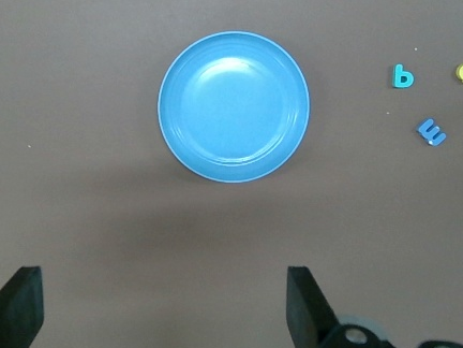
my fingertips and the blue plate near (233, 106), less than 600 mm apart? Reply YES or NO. YES.
